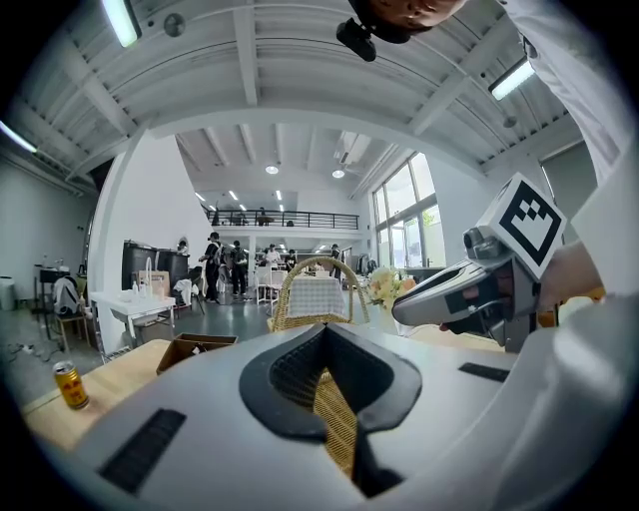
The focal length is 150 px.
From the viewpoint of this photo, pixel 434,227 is 3.410 m away.
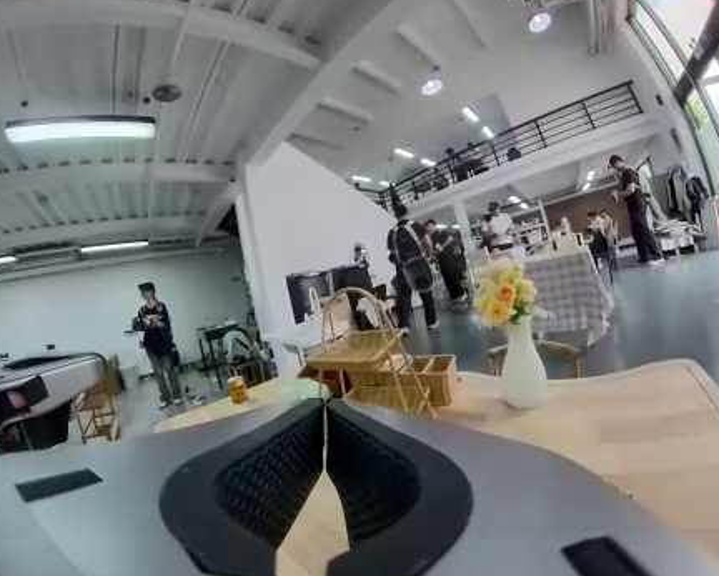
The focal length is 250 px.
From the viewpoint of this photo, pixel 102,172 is 1.657 m away.
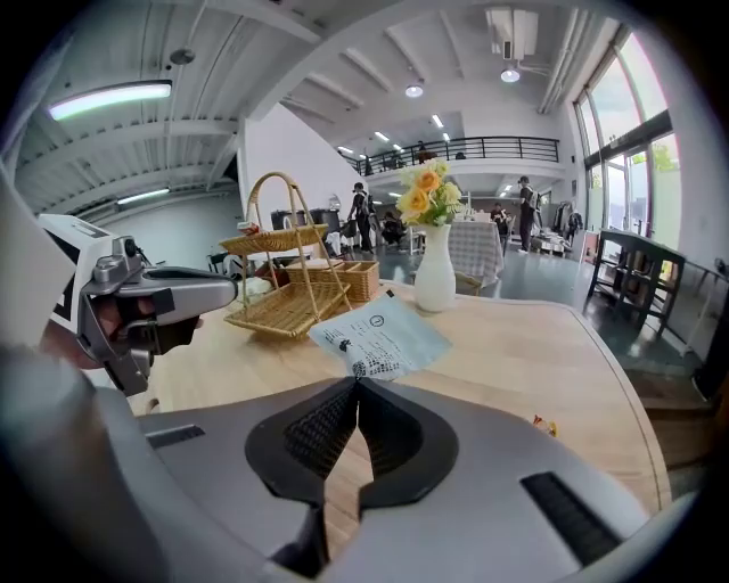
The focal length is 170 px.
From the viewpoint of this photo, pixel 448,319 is 0.363 m away.
